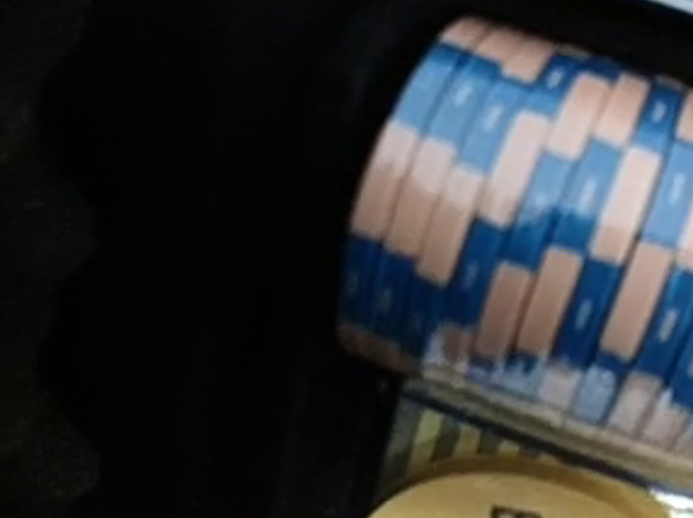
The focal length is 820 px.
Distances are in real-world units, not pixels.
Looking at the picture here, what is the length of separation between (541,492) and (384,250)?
0.135 feet

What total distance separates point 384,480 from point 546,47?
6.1cm

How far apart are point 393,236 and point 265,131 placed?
0.057 feet

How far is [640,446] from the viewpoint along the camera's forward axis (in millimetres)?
74

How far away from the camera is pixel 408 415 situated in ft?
0.335

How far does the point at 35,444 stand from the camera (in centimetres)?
9.1

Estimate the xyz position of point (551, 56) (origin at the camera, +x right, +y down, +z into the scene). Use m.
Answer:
(0.019, -0.019, 0.073)

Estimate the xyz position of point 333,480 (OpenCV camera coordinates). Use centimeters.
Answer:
(-0.2, 2.8, 10.3)

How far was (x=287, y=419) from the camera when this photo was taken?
9.3 centimetres

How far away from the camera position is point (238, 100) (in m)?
0.078

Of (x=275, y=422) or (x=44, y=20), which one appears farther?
(x=275, y=422)

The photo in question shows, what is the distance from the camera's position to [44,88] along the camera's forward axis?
0.072 meters

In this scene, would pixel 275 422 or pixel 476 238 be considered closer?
pixel 476 238

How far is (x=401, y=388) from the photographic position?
3.96 inches

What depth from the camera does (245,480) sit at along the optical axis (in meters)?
0.098

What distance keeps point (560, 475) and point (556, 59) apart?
0.165ft

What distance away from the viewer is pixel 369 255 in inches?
2.89

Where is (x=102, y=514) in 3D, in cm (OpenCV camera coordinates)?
(-3.5, 3.5, 10.8)

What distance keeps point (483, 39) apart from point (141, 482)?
0.070m

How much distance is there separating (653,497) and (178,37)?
0.076m
